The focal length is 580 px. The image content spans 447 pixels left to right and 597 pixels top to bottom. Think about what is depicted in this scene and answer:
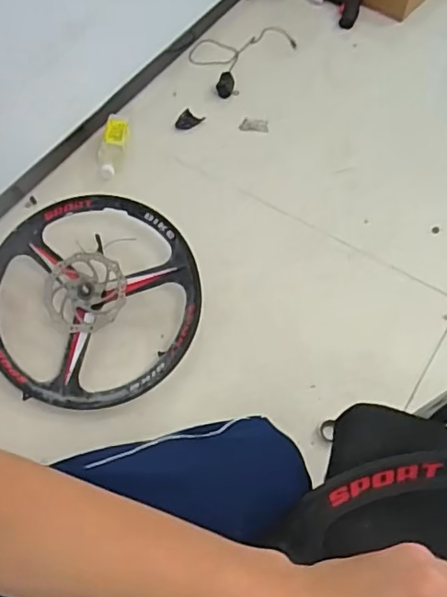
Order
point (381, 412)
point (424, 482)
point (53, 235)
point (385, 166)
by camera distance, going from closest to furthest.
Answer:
point (424, 482) → point (381, 412) → point (53, 235) → point (385, 166)

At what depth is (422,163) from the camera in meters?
1.36

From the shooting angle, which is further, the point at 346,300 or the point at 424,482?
the point at 346,300

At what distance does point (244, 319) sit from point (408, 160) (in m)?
0.56

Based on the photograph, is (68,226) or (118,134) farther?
(118,134)

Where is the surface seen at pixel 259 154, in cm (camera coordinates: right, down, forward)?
(8.7, -34.5, 140.0)

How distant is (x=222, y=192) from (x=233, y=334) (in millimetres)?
373

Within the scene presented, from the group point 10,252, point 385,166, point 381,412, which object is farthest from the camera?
point 385,166

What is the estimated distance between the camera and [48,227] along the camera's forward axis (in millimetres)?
1180

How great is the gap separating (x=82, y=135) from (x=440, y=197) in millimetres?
842

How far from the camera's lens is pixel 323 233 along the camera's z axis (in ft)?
4.11

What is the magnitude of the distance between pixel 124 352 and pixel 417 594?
94.8cm

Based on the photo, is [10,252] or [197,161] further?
[197,161]

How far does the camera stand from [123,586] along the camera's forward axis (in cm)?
30.9

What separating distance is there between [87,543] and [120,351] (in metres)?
0.90

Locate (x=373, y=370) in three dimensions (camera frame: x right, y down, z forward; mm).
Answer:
(281, 135, 1078)

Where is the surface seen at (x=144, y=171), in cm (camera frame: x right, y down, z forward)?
(-18.3, -29.4, 135.1)

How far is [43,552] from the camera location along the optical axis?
0.984 ft

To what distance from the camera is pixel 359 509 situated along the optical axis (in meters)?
0.51

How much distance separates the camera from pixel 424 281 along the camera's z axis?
120.1 cm

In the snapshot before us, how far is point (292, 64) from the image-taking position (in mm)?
1596

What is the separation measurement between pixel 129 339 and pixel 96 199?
29.1 cm

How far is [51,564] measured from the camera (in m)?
0.30
